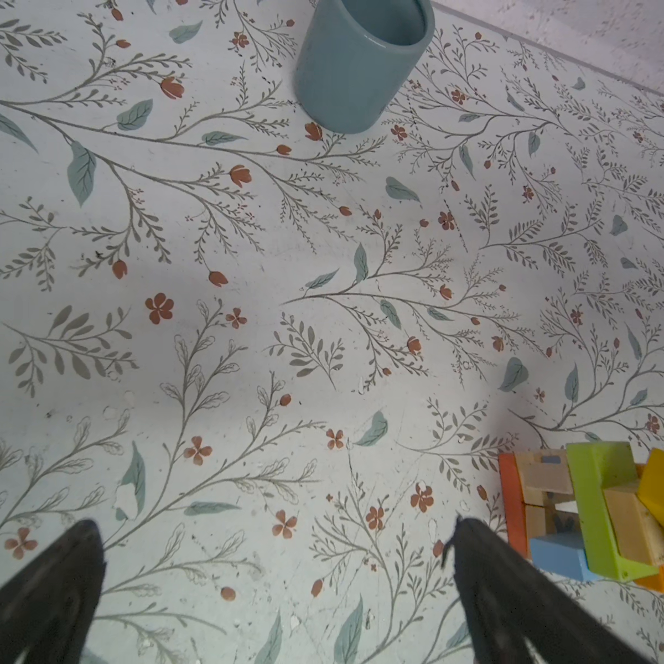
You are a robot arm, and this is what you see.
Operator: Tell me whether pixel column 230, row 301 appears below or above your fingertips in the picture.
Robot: Above.
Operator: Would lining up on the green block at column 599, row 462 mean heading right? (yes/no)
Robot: Yes.
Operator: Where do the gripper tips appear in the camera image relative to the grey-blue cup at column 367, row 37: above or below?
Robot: Below.
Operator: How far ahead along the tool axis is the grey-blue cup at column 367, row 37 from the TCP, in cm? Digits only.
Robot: 20.9
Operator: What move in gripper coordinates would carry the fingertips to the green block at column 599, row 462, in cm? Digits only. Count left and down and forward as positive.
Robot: [-16.7, 5.7, 8.0]
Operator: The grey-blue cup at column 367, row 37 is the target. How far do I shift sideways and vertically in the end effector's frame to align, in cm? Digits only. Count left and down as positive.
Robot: [-5.4, -13.3]
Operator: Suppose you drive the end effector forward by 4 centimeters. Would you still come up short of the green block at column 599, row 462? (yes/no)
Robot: Yes.
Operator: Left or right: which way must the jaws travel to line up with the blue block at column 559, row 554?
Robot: right
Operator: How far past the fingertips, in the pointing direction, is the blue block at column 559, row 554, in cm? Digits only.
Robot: 6.7
